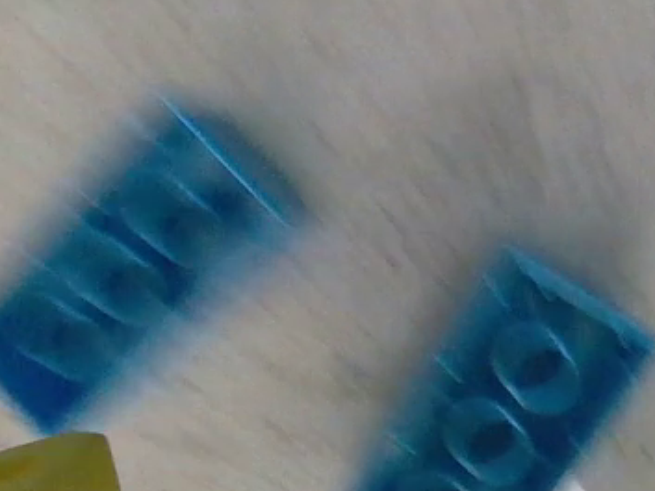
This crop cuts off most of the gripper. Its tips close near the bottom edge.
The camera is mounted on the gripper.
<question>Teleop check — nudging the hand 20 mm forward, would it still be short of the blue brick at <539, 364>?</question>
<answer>yep</answer>
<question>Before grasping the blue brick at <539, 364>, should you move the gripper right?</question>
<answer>yep</answer>
